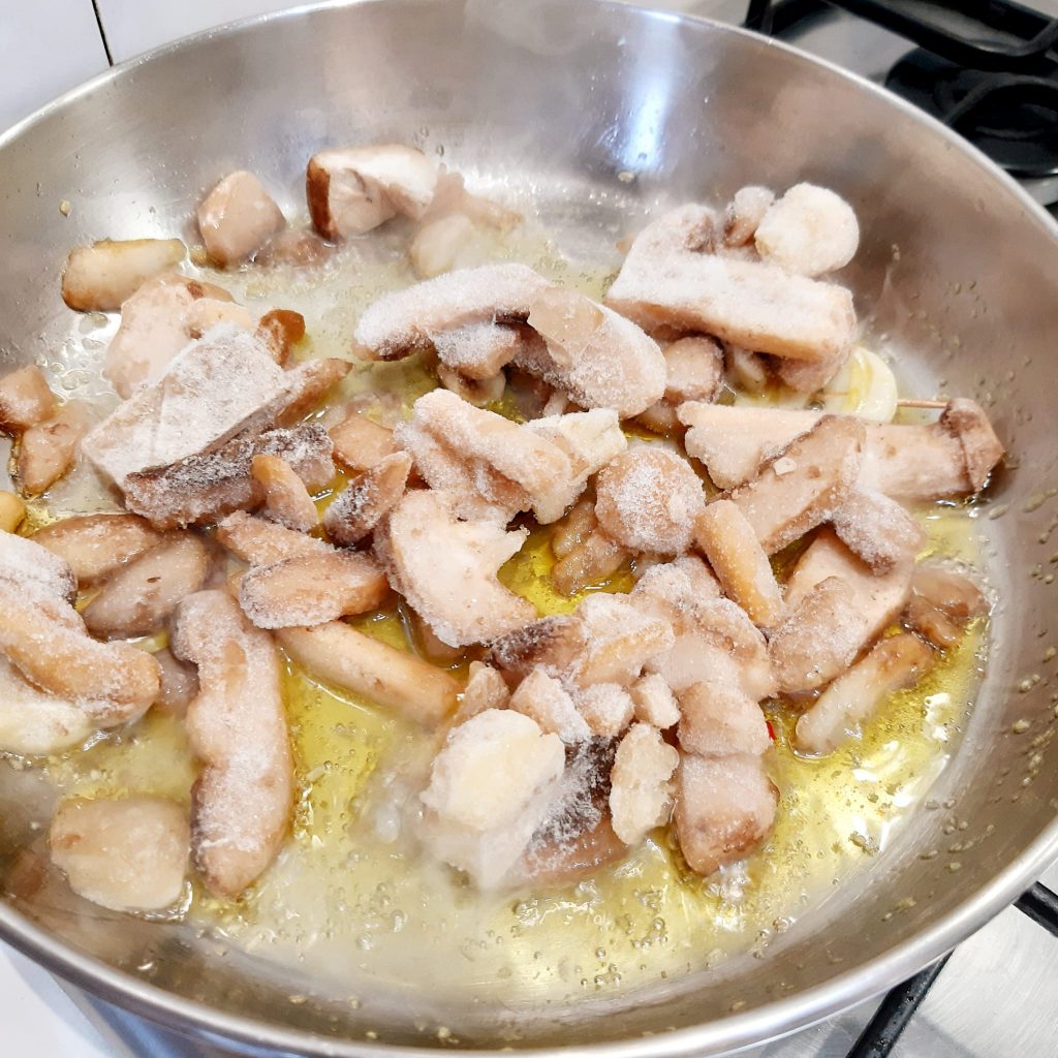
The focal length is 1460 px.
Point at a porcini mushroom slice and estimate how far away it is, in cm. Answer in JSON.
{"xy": [235, 743], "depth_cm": 28.6}
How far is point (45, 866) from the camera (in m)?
0.281
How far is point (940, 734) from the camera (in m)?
0.311
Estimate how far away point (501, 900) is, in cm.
28.3
